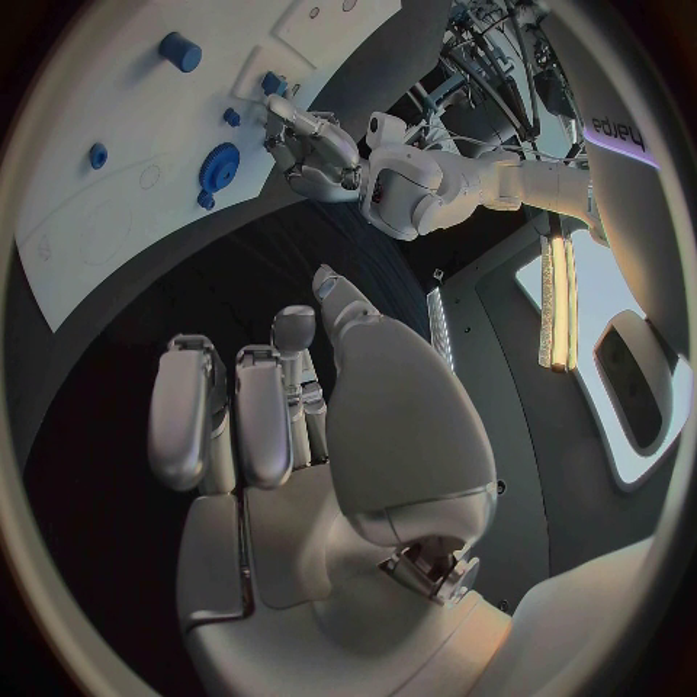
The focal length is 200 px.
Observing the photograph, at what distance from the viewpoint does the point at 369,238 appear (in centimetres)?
202.5

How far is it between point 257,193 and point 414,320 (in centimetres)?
218.0

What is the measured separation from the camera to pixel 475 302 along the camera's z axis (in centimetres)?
205.8

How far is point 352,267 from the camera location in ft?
4.897

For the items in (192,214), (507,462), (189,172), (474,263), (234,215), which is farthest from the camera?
(474,263)

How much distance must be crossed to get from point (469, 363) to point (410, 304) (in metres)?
0.944

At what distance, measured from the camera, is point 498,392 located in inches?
53.36

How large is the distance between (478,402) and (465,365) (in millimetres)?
394

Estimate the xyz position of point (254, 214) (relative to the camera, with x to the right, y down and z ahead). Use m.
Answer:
(-0.227, -0.278, 0.432)

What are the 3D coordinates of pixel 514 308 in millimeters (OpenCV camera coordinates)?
(1809, -339, 1582)

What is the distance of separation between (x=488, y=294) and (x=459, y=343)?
0.672 m

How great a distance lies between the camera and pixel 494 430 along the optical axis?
1237 mm

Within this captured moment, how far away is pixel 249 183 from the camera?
290mm

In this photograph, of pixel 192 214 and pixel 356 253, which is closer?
pixel 192 214

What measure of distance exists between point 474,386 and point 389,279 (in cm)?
125.0

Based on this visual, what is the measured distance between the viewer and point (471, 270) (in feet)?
7.914

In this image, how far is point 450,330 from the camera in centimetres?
216.0

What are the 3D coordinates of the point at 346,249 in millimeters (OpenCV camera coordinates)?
(29, -649, 1518)

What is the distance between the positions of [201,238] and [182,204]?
0.125 m

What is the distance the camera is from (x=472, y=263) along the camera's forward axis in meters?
2.470

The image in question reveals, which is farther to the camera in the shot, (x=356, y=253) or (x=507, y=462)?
(x=356, y=253)

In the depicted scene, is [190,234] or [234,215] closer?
[190,234]

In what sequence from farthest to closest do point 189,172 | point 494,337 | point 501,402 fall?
1. point 494,337
2. point 501,402
3. point 189,172
